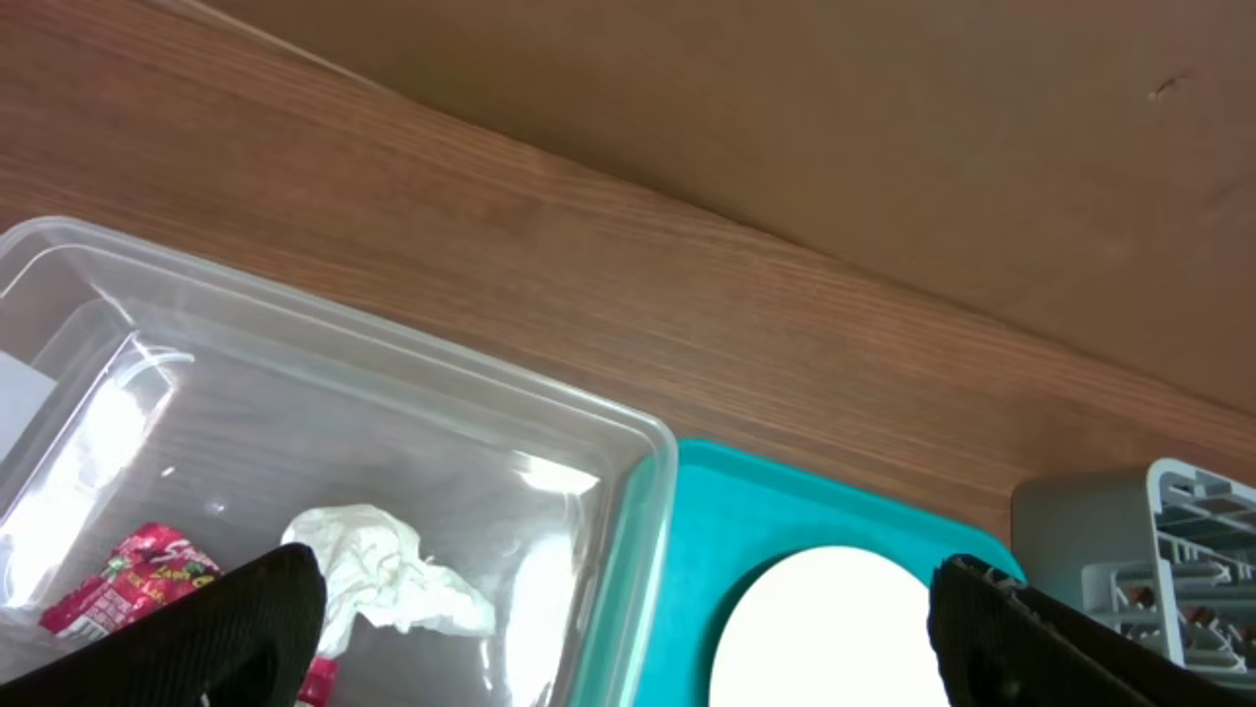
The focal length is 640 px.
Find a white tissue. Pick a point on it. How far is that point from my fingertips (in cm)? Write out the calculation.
Where the fingertips would meet: at (623, 581), depth ≈ 9.5 cm
White tissue: at (407, 592), depth ≈ 31.9 cm
Ahead = object depth - fingertip depth = 31.9 - 9.5 = 22.4 cm
Right of the fingertips ≈ -11.1 cm
Down from the fingertips ≈ 8.5 cm
Straight-line distance = √(ahead² + right² + down²) = √(22.4² + (-11.1)² + 8.5²) = 26.4 cm
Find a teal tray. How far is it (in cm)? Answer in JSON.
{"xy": [760, 511], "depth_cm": 43.1}
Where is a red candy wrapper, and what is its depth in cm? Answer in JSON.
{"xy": [159, 568], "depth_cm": 30.4}
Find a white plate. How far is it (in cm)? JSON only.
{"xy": [827, 647], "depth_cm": 40.9}
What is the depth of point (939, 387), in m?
0.52
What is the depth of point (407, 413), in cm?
38.9
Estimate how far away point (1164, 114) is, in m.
0.35
